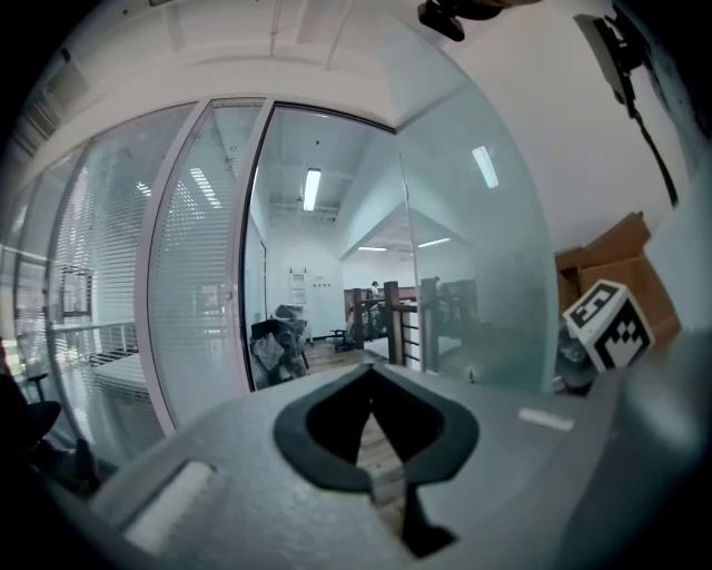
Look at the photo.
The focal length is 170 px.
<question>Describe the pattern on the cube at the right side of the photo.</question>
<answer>The cube has black-and-white blocky square markers on its faces.</answer>
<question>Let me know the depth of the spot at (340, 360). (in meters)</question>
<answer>2.62m</answer>
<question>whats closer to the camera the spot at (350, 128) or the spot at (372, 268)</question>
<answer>the spot at (350, 128)</answer>
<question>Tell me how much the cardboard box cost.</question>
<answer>Can't tell its price from a photo.</answer>
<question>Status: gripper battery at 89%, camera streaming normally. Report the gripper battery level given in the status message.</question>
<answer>The gripper battery is at 89%.</answer>
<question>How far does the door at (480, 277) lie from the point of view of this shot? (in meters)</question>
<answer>0.59m</answer>
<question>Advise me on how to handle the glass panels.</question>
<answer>Gently, without knocking or scratching them.</answer>
